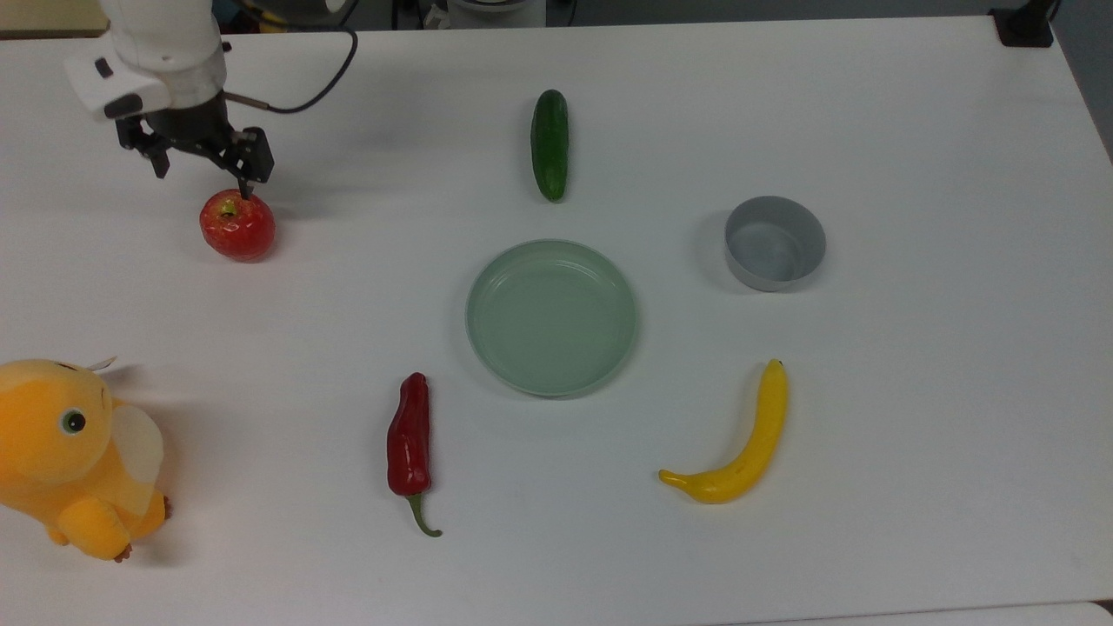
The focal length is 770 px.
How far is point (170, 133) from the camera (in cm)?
74.0
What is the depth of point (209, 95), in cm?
70.9
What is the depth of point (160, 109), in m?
0.71
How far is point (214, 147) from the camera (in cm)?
79.3
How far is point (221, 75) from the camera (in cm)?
71.0
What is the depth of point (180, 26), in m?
0.63
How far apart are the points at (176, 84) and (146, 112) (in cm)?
7.6
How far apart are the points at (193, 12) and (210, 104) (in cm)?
11.7
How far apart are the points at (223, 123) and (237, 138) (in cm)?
2.1
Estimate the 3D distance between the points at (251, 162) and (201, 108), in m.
0.09
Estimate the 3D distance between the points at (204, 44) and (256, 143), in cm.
13.4
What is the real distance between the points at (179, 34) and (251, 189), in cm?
24.2
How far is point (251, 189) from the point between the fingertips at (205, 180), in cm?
5.7
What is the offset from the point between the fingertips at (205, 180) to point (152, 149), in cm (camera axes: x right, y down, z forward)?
-3.1, -2.2, -5.5
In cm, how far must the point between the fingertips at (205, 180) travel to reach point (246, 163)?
6.9
